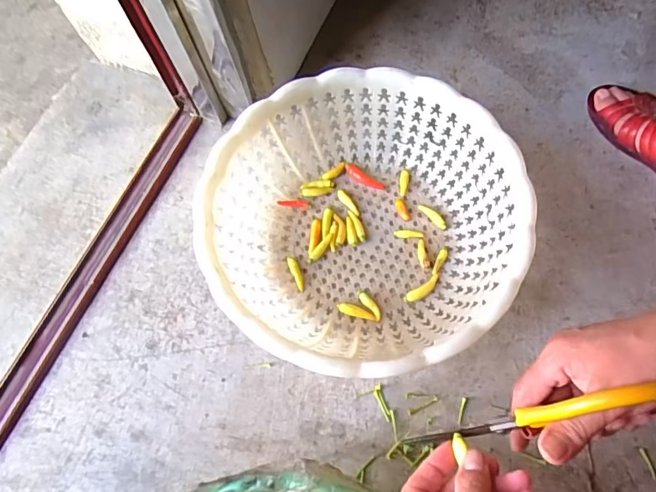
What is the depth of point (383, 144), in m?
0.49
